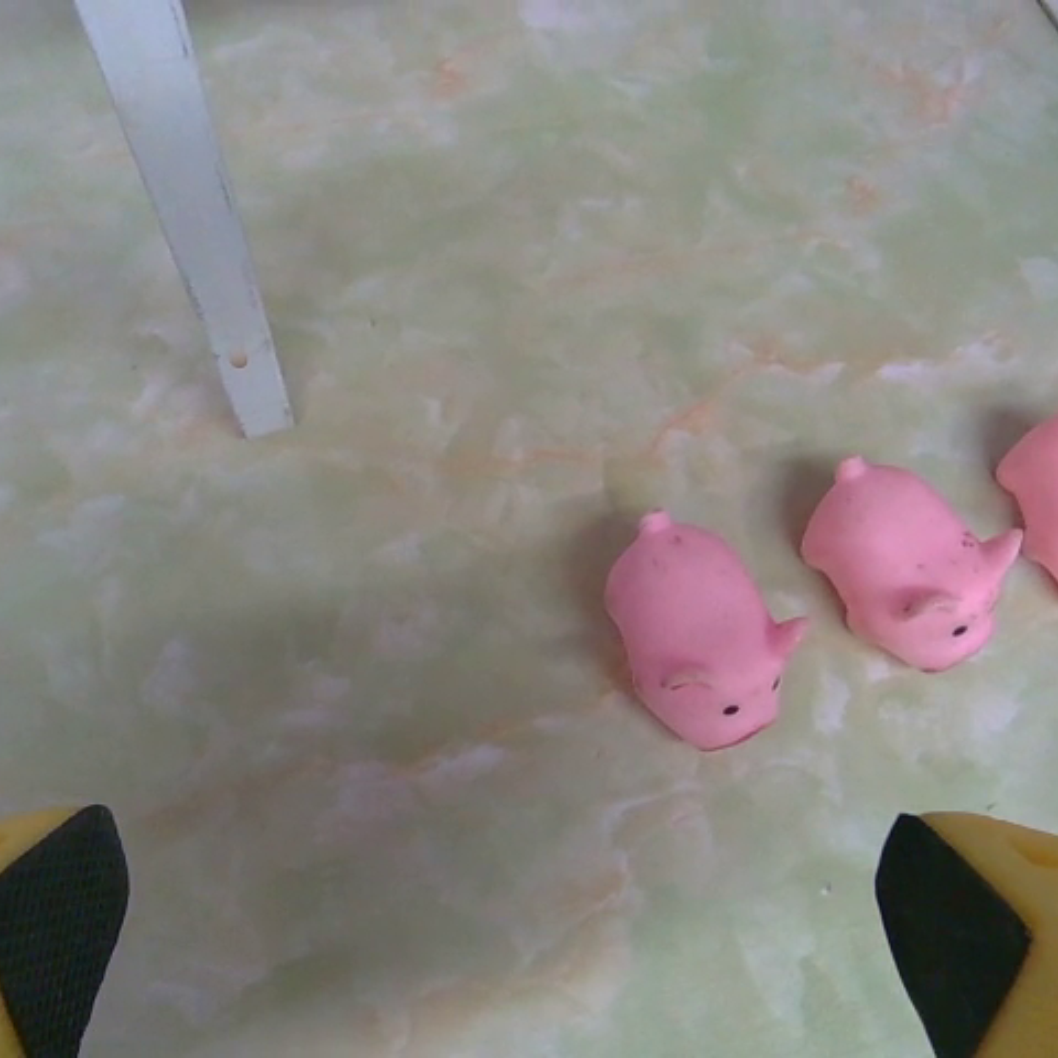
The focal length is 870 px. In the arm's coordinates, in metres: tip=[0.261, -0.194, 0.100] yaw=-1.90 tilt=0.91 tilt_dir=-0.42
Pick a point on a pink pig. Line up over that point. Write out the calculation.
Pink pig: at (706, 649)
Going straight down, the gripper lands at: (453, 839)
Offset right in the picture ≈ 0.046 m
Offset up in the picture ≈ 0.035 m
Picture right, in the arm's axes = (cos(yaw), sin(yaw)) = (cos(-1.90), sin(-1.90)) = (-0.323, -0.946)
Picture up, in the arm's axes = (-sin(yaw), cos(yaw)) = (0.946, -0.323)
Move = offset right × picture right + offset up × picture up = 0.046 × (-0.323, -0.946) + 0.035 × (0.946, -0.323) = (0.018, -0.055) m
Target = tip + move = (0.261, -0.194) + (0.018, -0.055) = (0.279, -0.249) m
Length of the move = √(0.018² + (-0.055)²) = 0.058 m
Lined up already (within 0.02 m)? 0.058 ≥ 0.02, so no
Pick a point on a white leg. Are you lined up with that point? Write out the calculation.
White leg: at (137, 38)
Going straight down, the gripper lands at: (453, 839)
Offset right in the picture ≈ -0.048 m
Offset up in the picture ≈ 0.086 m
Picture right, in the arm's axes = (cos(yaw), sin(yaw)) = (cos(-1.90), sin(-1.90)) = (-0.323, -0.946)
Picture up, in the arm's axes = (-sin(yaw), cos(yaw)) = (0.946, -0.323)
Move = offset right × picture right + offset up × picture up = -0.048 × (-0.323, -0.946) + 0.086 × (0.946, -0.323) = (0.097, 0.018) m
Target = tip + move = (0.261, -0.194) + (0.097, 0.018) = (0.358, -0.176) m
Length of the move = √(0.097² + 0.018²) = 0.099 m
Lined up (within 0.02 m)? 0.099 ≥ 0.02, so no
